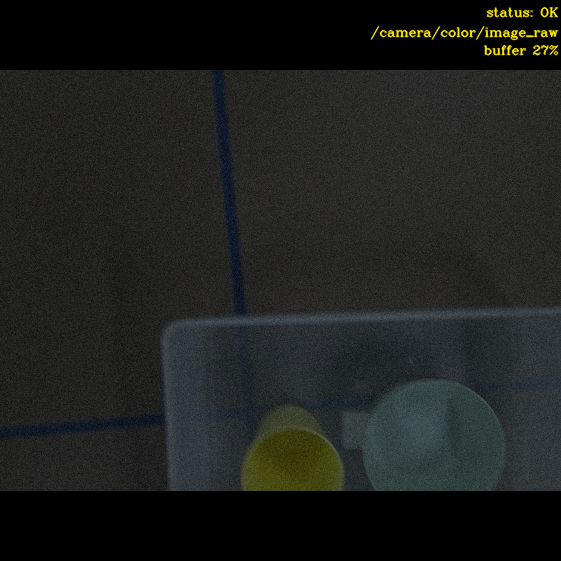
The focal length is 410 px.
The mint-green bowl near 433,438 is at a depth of 0.387 m.
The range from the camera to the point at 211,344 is 0.387 m.
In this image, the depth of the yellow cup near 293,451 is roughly 0.387 m.
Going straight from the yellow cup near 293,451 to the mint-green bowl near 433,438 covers 0.134 m.
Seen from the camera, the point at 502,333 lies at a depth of 0.386 m.
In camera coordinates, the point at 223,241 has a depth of 0.385 m.
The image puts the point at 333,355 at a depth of 0.387 m.
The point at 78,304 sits 0.386 m from the camera.
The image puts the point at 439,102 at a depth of 0.382 m.
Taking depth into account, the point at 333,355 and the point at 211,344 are 0.116 m apart.
